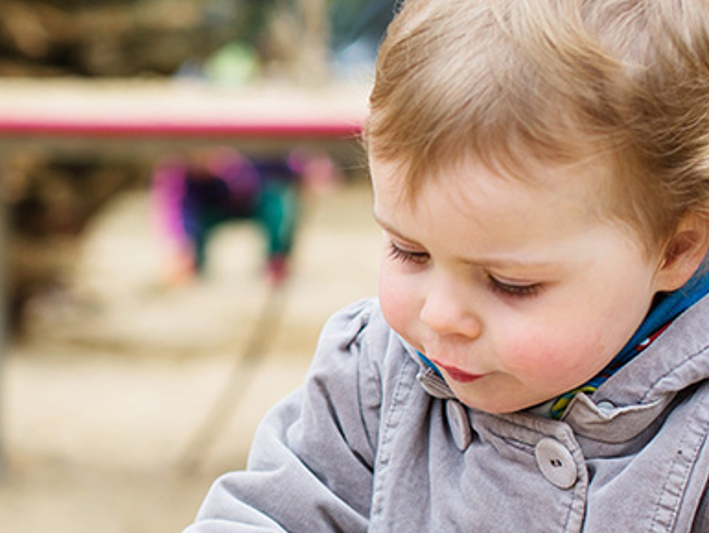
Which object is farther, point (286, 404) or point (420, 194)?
point (286, 404)

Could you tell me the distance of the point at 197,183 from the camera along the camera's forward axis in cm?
550

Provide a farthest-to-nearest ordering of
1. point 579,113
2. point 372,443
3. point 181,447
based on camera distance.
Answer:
point 181,447 → point 372,443 → point 579,113

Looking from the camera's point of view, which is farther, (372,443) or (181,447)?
(181,447)

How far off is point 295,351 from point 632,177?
389cm

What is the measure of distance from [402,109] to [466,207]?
0.08 m

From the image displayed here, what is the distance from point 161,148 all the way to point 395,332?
203 centimetres

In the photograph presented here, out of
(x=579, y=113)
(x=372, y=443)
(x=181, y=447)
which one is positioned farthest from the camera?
(x=181, y=447)

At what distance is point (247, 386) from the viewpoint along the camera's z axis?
14.9 feet

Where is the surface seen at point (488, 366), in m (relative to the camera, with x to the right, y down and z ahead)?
(0.09, 0.07, 1.13)

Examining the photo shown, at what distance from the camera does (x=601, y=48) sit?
1.08 m

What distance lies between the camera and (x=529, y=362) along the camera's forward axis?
1.12m

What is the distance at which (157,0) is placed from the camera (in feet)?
16.1

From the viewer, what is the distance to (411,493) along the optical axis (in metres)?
1.28

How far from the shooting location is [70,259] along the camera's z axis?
4.95 metres

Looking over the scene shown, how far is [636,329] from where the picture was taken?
3.88 ft

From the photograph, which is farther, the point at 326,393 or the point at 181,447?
the point at 181,447

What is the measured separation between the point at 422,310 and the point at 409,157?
0.34 ft

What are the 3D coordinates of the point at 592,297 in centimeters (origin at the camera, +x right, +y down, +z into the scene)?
(16, 2, 111)

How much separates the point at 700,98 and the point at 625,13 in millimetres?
75

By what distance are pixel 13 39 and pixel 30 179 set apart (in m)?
0.41

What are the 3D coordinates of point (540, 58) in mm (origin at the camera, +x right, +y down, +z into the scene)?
(117, -131, 1069)

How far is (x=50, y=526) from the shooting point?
10.7ft
